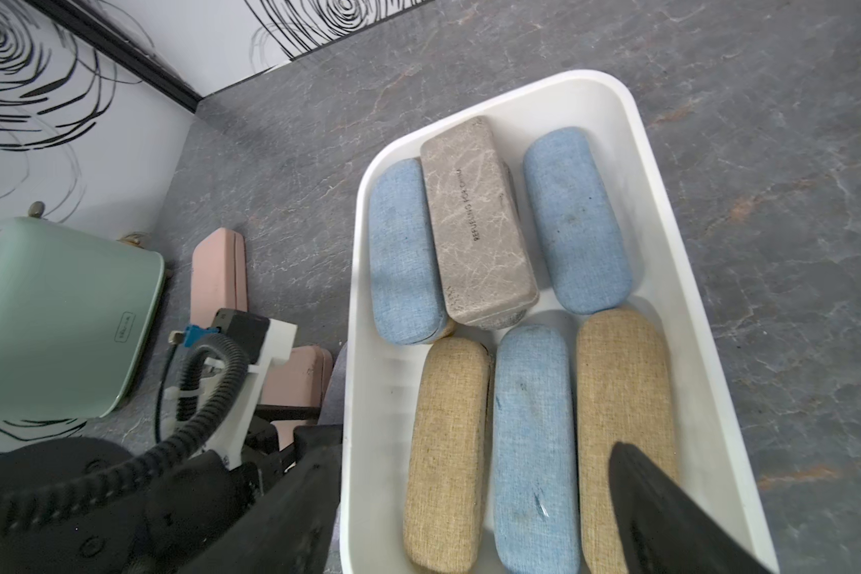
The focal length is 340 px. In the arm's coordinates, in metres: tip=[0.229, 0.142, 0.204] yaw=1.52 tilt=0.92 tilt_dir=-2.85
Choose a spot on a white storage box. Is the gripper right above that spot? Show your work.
White storage box: pixel (637, 123)
Spot straight below the gripper: (568, 436)
Gap right in the image ≈ 0.071 m
Gap up in the image ≈ 0.187 m
Image right, in the arm's axes = (cos(yaw), sin(yaw)) = (cos(1.52), sin(1.52)) = (0.051, 0.999)
Image up, in the arm's axes = (-sin(yaw), cos(yaw)) = (-0.999, 0.051)
Move = gap right × image right + gap up × image up = 0.071 × (0.051, 0.999) + 0.187 × (-0.999, 0.051) = (-0.183, 0.080) m
New position = tip + move = (0.229, 0.142) + (-0.183, 0.080) = (0.046, 0.222) m
Length of the move = √((-0.183)² + 0.080²) = 0.200 m
Lined up (within 0.02 m)? 0.200 ≥ 0.02, so no
